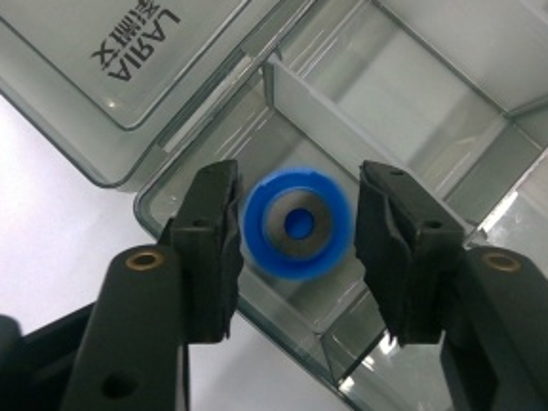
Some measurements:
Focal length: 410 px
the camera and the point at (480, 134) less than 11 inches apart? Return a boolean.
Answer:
True
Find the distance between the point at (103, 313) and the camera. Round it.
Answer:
Around 2 inches
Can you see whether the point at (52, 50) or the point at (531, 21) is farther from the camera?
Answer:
The point at (52, 50)
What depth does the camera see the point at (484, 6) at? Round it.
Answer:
Around 4 inches
